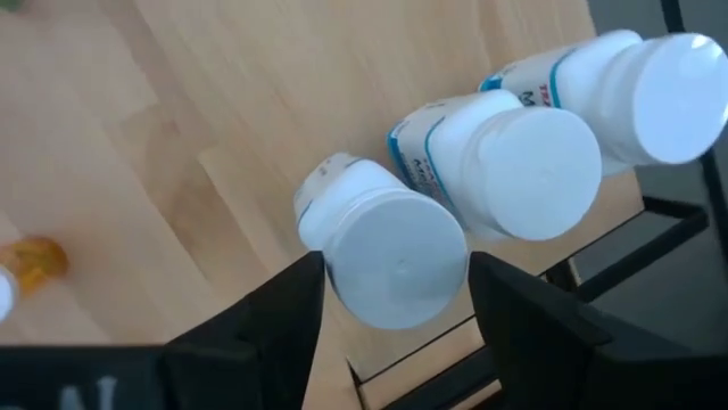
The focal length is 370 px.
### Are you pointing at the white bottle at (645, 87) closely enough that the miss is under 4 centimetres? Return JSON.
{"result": false}

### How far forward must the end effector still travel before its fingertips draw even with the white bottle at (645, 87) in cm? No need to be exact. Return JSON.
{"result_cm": 2}

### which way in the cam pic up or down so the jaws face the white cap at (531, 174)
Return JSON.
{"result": "up"}

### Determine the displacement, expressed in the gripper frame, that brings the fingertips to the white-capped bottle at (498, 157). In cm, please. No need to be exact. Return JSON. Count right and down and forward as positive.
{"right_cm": 3, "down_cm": -3, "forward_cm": 1}

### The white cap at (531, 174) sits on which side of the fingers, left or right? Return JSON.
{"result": "right"}

